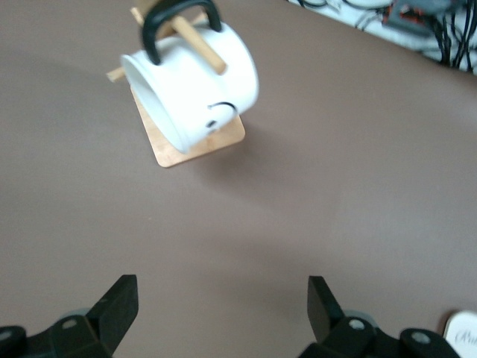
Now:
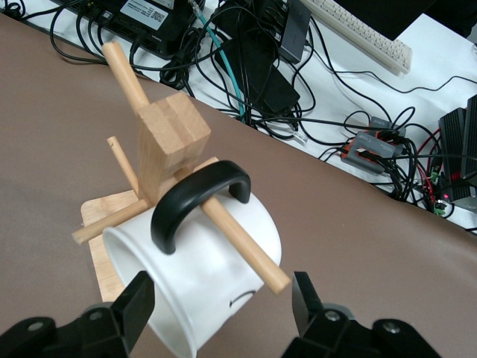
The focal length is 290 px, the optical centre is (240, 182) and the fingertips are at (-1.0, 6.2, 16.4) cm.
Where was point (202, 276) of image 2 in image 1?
[184, 82]
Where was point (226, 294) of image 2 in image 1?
[203, 97]
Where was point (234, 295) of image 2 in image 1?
[212, 101]
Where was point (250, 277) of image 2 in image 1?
[225, 91]
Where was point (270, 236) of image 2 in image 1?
[242, 63]
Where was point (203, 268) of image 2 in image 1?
[184, 77]
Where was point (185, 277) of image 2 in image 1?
[171, 82]
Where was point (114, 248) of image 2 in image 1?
[135, 82]
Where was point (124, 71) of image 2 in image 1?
out of view
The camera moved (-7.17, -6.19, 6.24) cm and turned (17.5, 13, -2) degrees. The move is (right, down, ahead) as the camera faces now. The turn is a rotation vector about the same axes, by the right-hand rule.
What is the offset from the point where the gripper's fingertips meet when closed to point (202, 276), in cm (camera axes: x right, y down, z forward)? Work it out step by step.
Same point in image 1: (184, 82)
Lens distortion: small
Corrected for the turn = (184, 82) rotated by (-17.5, -13, 2) degrees = (119, 168)
Shift in y = 168 - 276 = -108 px
Pixels from centre = 168 - 182 = -14 px
Depth = (focal length × move down - pixels from centre × move ahead) / shift = (290 × (-6.19) - (-14) × 6.24) / (-108) = (-1795.1 - (-87.36)) / (-108) = -1707.74 / (-108) = 15.8 cm
Right of the camera = (x - centre x) × depth / focal length = (202 - 240) × 15.8 / 290 = -2.1 cm
Down from the camera = (y - centre y) × depth / focal length = (276 - 182) × 15.8 / 290 = 5.1 cm
Offset = (right, down, depth) - fingertips = (-2.1, 5.1, 15.8) - (-1.0, 6.2, 16.4) = (-1.1, -1.1, -0.6) cm
Between the fingers? maybe
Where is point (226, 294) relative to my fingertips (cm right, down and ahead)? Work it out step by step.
Same point in image 1: (203, 97)
Lens distortion: small
Corrected for the turn = (203, 97) rotated by (-17.5, -13, 2) degrees = (137, 184)
Shift in y = 184 - 294 = -110 px
Pixels from centre = 184 - 182 = 2 px
Depth = (focal length × move down - pixels from centre × move ahead) / shift = (290 × (-6.19) - 2 × 6.24) / (-110) = (-1795.1 - 12.48) / (-110) = -1807.58 / (-110) = 16.4 cm
Right of the camera = (x - centre x) × depth / focal length = (226 - 240) × 16.4 / 290 = -0.8 cm
Down from the camera = (y - centre y) × depth / focal length = (294 - 182) × 16.4 / 290 = 6.3 cm
Offset = (right, down, depth) - fingertips = (-0.8, 6.3, 16.4) - (-1.0, 6.2, 16.4) = (0.2, 0.1, 0.0) cm
Between the fingers? yes
